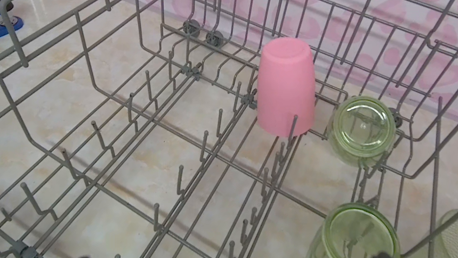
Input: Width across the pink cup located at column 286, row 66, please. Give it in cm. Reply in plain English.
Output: The true width of the pink cup located at column 286, row 66 is 7.1 cm.
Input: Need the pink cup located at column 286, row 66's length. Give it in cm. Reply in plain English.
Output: The real-world length of the pink cup located at column 286, row 66 comes to approximately 11.8 cm.
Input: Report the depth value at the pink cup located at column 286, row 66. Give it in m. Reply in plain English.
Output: The camera is separated from the pink cup located at column 286, row 66 by 0.382 m.
